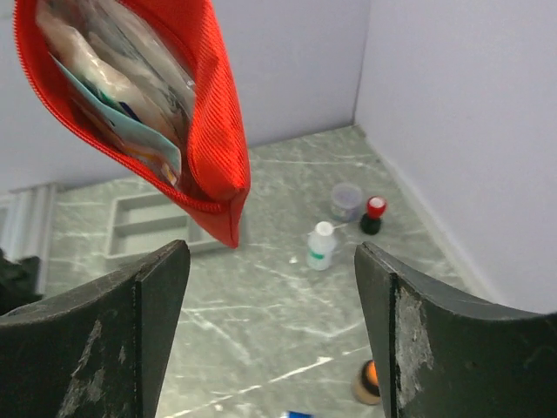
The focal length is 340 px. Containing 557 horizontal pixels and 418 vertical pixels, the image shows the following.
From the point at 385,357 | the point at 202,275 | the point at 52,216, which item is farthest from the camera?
the point at 52,216

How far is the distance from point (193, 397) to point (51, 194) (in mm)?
541

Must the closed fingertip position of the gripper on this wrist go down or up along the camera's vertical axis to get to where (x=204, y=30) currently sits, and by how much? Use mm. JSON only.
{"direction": "up", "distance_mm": 80}

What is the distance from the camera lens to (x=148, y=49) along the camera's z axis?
148mm

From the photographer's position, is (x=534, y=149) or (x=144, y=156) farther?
(x=534, y=149)

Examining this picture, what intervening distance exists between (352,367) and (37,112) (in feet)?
2.342

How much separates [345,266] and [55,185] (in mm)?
652

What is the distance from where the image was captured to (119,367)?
0.272 feet

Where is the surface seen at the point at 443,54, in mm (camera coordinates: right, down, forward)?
(255, -245, 546)

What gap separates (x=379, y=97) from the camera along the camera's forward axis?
2.493 feet

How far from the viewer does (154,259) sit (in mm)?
114

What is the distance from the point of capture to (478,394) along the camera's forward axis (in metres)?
0.064

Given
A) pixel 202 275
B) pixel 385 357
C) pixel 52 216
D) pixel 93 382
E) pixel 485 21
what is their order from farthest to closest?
pixel 52 216
pixel 202 275
pixel 485 21
pixel 385 357
pixel 93 382

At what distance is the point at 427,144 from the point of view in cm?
64.6

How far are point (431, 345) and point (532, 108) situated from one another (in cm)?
47.8

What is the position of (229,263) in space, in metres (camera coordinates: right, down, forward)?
(-0.101, 0.103, 0.623)

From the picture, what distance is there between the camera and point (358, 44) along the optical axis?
74.1cm

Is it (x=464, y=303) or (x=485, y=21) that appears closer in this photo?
(x=464, y=303)

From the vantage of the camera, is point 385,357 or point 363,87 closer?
point 385,357

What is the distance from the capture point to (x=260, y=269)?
0.614 meters

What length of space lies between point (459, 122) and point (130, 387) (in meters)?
0.597

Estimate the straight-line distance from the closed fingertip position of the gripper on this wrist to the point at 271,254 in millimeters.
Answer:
491

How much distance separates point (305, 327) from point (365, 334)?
9.6 centimetres

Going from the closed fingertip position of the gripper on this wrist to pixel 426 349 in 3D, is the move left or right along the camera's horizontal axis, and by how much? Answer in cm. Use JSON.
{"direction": "right", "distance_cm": 3.6}

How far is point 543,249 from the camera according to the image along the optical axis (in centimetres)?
47.0

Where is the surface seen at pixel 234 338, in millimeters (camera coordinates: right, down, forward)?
(-80, 207, 537)

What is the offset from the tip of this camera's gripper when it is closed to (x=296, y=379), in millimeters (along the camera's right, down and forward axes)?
(20, 236, 349)
